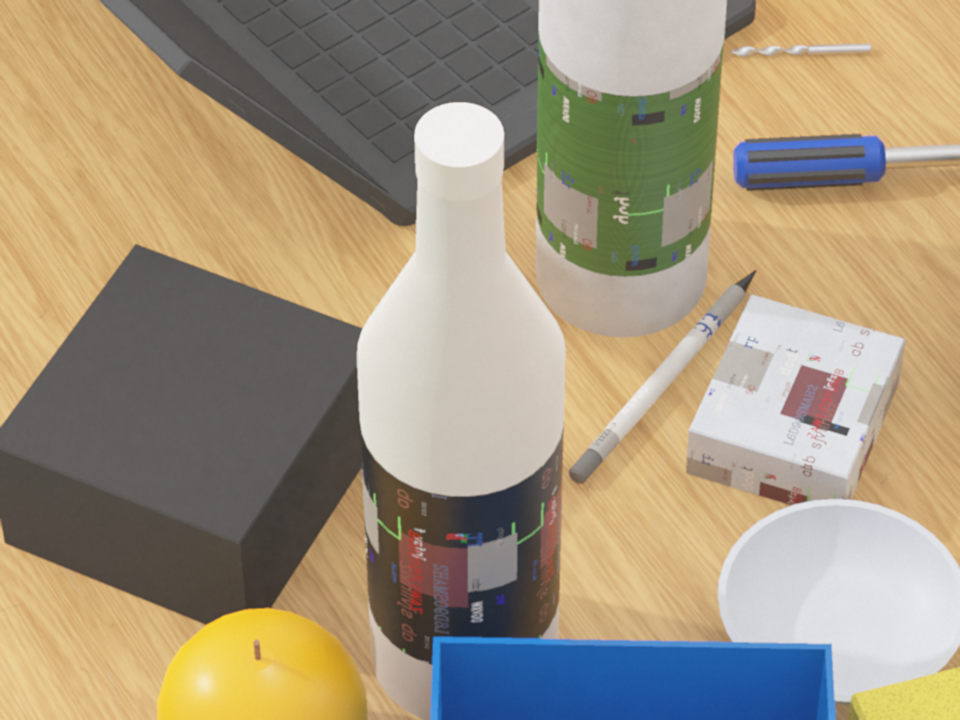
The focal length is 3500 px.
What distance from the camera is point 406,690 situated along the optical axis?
1.388 m

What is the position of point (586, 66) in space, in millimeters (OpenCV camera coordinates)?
(43, -118, 1405)

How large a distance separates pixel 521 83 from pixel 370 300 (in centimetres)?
13.9

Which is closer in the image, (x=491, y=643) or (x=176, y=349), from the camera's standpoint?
(x=491, y=643)

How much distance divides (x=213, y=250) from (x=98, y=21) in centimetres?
15.8

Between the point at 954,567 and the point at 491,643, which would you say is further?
the point at 954,567

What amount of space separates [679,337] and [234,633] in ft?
0.939

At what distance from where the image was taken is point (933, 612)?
1.417 meters

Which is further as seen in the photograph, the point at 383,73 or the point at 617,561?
the point at 383,73

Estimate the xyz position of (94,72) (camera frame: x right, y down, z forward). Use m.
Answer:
(-0.179, -0.134, 1.630)

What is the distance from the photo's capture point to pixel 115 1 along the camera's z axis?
1.413 meters

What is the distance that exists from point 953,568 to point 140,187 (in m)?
0.417

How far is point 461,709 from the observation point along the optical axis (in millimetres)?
1357

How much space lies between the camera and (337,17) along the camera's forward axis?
1.636 meters

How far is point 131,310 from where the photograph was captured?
1.447 m

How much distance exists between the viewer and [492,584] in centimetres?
132.4

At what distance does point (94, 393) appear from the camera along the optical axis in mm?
1418
